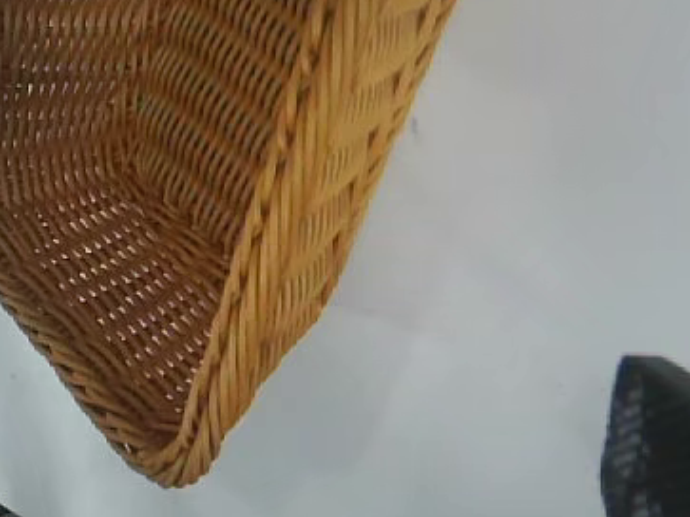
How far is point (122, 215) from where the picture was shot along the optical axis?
40.7cm

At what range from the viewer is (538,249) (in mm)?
309

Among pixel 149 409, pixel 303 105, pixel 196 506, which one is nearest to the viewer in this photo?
pixel 303 105

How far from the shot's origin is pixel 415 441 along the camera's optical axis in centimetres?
36.6

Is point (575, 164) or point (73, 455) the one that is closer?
point (575, 164)

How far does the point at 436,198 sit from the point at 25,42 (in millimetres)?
172

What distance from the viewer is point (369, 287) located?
36.1 cm

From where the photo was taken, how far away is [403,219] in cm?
34.1

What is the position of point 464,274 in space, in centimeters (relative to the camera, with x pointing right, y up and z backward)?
(3.9, -0.5, -33.1)

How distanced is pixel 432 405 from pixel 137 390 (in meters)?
0.10

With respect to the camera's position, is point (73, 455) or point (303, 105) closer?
point (303, 105)

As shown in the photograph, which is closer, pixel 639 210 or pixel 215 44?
pixel 639 210

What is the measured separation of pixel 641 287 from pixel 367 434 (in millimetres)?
132

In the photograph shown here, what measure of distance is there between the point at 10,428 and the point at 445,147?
0.41 m

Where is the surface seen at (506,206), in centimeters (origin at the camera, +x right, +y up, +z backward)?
(5.0, 1.7, -31.2)

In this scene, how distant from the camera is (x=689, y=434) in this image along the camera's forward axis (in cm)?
10.7

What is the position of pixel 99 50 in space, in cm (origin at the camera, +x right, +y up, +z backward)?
(-10.2, 8.6, -38.7)

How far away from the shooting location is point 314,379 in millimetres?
394

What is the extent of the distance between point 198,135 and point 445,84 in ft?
0.41

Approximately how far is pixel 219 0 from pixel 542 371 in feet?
0.60

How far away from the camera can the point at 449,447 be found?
1.167 feet

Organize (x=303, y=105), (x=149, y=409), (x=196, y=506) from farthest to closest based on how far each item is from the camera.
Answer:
1. (x=196, y=506)
2. (x=149, y=409)
3. (x=303, y=105)

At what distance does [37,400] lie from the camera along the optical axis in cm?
58.4
